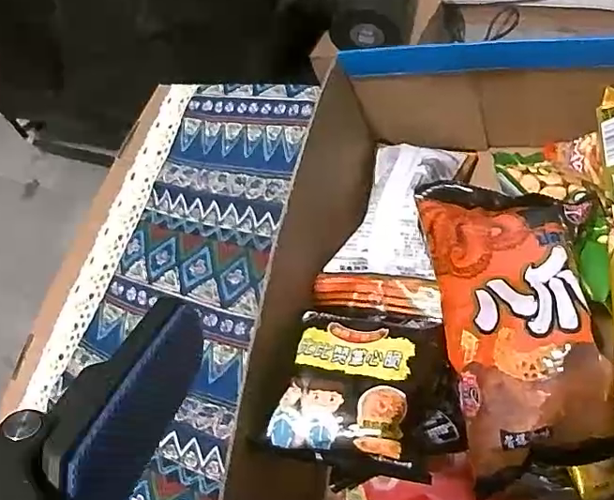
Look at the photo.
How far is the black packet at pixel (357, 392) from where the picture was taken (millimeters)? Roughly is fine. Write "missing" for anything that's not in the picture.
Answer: About 272 mm.
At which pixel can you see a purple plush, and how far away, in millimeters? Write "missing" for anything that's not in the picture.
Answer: missing
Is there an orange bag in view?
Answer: Yes.
